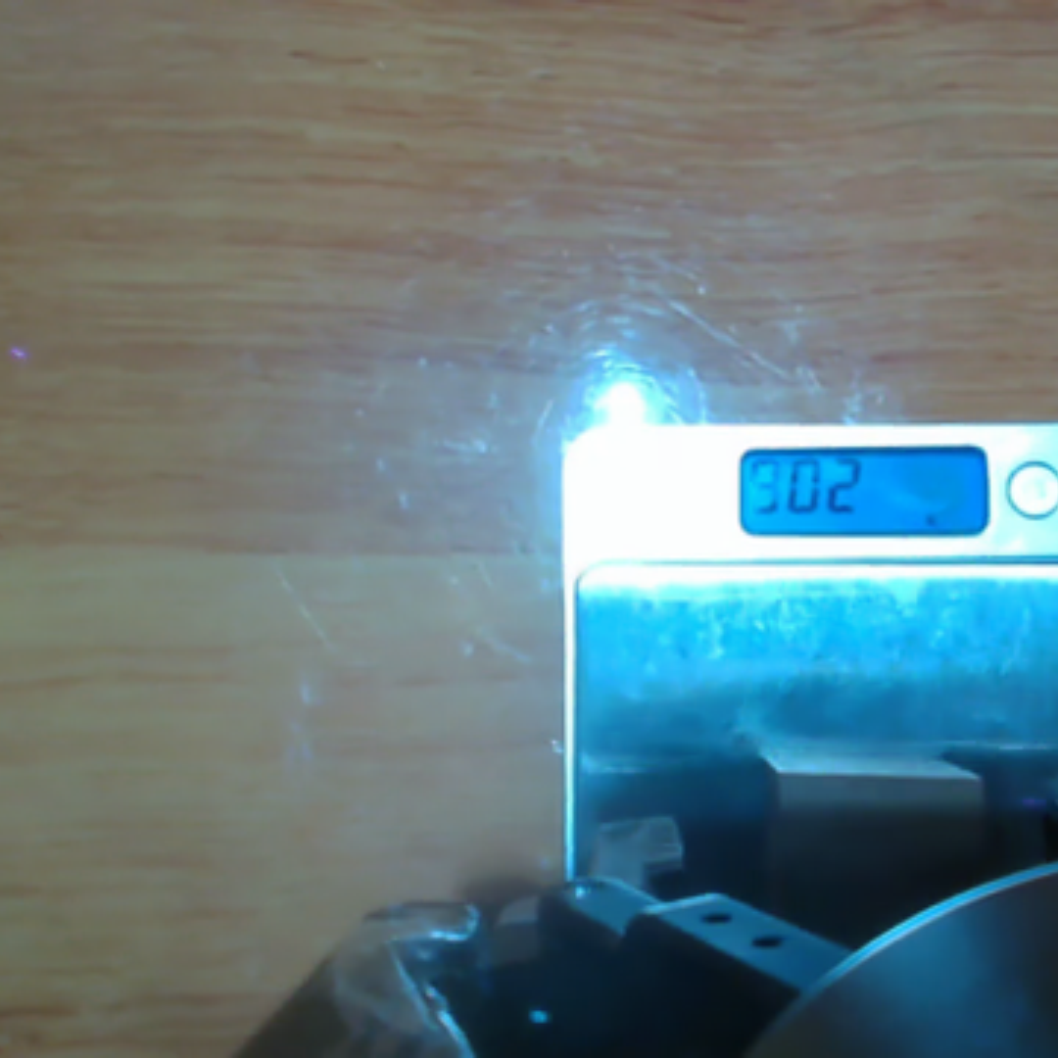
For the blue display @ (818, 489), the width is 0.6 inches.
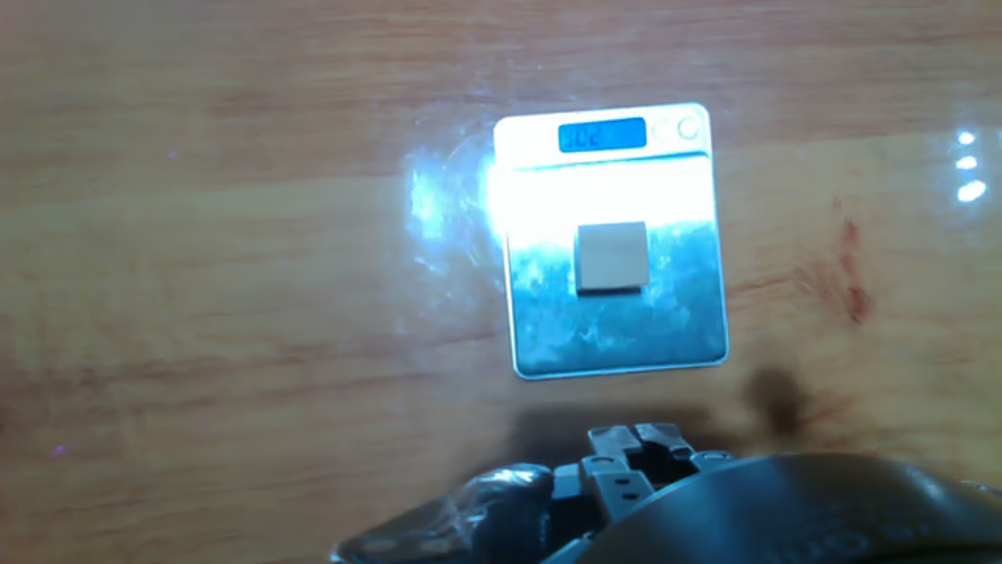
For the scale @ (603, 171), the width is 4.1 inches.
